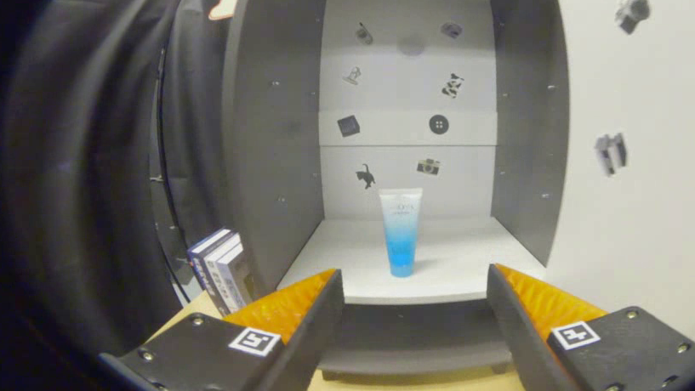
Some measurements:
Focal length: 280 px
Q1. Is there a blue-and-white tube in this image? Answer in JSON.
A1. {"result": true}

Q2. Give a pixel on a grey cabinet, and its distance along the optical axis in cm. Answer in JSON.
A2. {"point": [265, 127], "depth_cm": 30.7}

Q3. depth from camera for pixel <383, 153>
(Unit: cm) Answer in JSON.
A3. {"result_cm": 52.4}

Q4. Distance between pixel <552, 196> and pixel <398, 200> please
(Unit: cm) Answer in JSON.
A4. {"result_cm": 19.4}

